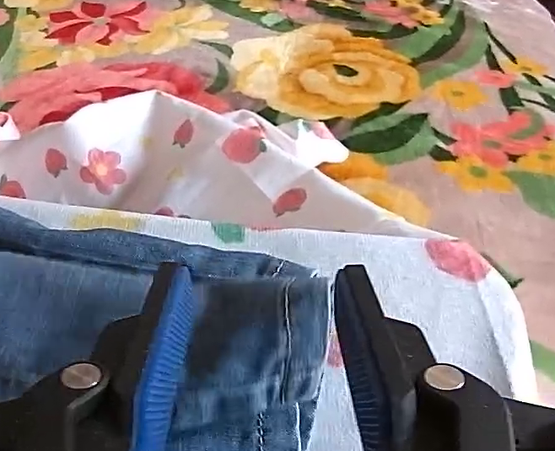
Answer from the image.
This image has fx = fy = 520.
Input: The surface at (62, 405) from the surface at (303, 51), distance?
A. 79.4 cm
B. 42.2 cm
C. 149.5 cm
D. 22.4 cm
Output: A
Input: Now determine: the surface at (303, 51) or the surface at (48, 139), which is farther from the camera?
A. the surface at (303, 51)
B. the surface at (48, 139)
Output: A
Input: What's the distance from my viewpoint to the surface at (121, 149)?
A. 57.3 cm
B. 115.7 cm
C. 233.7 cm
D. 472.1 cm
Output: A
